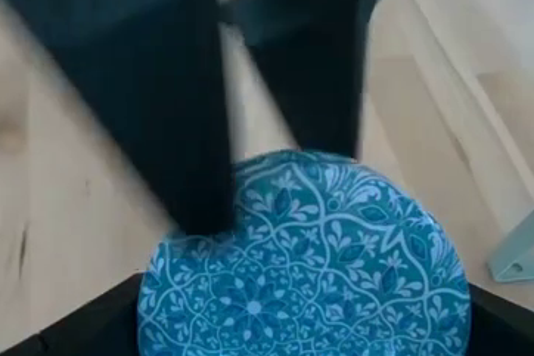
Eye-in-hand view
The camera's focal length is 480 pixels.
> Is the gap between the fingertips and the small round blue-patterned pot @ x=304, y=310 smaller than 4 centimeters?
yes
